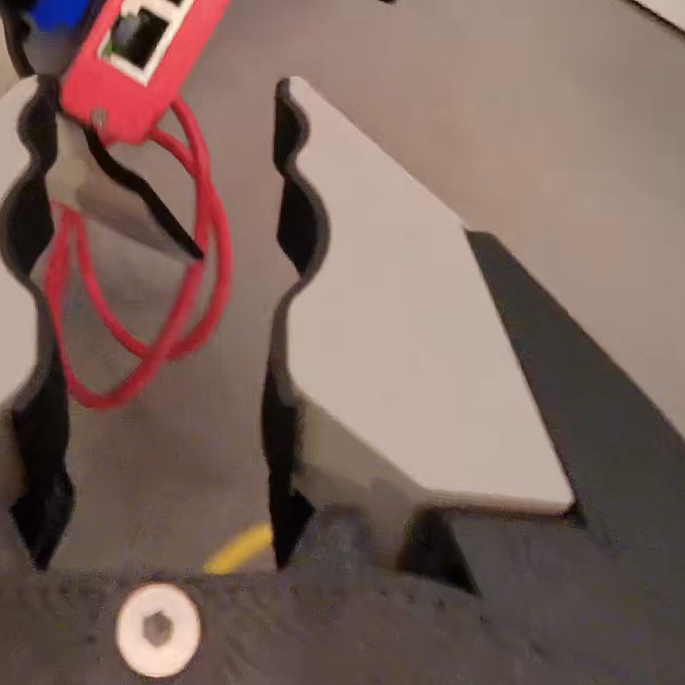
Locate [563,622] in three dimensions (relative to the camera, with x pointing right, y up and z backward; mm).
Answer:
(15, -19, -67)

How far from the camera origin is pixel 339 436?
7.5 centimetres

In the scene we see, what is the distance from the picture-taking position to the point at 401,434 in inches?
2.96

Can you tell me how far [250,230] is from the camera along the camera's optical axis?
0.349m

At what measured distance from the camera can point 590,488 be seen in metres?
0.076

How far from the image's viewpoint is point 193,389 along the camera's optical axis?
1.062 ft

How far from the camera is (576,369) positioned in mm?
86

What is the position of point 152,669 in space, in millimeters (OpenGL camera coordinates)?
(-14, -22, -55)

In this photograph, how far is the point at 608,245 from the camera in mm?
320

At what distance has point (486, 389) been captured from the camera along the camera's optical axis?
8.2 centimetres

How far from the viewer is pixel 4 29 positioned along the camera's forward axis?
13.6 centimetres
